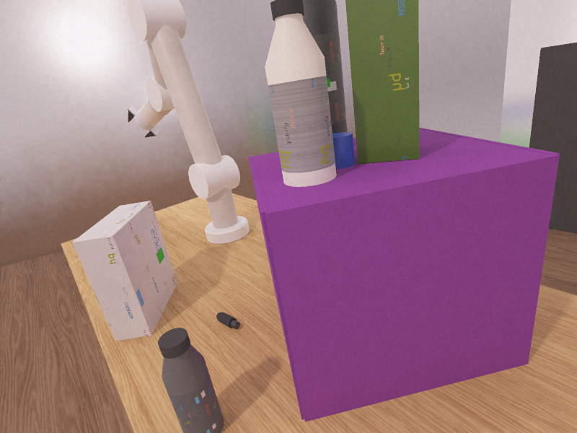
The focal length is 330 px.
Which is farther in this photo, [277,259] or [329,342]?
[329,342]

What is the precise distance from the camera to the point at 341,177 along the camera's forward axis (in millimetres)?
353

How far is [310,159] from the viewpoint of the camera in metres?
0.330

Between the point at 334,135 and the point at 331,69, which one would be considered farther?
the point at 331,69

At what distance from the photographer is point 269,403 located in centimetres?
41.1

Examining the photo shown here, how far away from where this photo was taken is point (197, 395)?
1.148 ft

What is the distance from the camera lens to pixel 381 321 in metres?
0.347

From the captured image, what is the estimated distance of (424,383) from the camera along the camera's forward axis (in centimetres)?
38.9

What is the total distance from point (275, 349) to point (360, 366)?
0.541ft

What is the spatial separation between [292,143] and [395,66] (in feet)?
0.444

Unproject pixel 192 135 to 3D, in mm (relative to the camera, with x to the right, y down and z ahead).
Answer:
(-234, -197, 805)

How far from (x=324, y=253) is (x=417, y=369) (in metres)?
0.196

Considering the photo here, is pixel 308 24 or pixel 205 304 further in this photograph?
pixel 205 304

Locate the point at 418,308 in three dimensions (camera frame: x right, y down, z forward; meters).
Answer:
(0.137, 0.097, 0.349)

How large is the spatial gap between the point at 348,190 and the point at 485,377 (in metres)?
0.297

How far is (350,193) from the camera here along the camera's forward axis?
11.87 inches

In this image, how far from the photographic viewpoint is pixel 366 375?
1.215 feet
